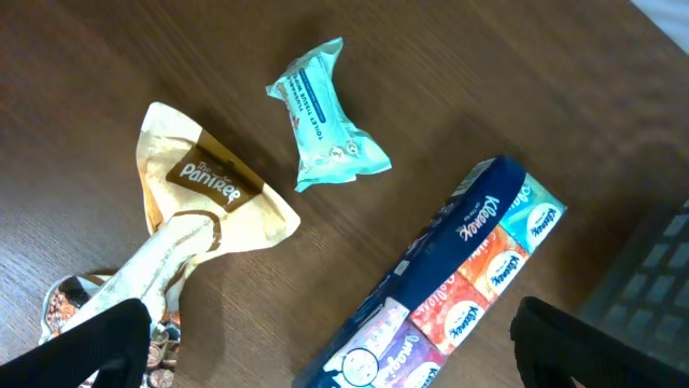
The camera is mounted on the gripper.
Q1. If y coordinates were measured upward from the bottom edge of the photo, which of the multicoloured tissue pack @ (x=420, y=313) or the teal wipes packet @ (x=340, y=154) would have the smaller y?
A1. the multicoloured tissue pack

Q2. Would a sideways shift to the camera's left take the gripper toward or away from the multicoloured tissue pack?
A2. away from

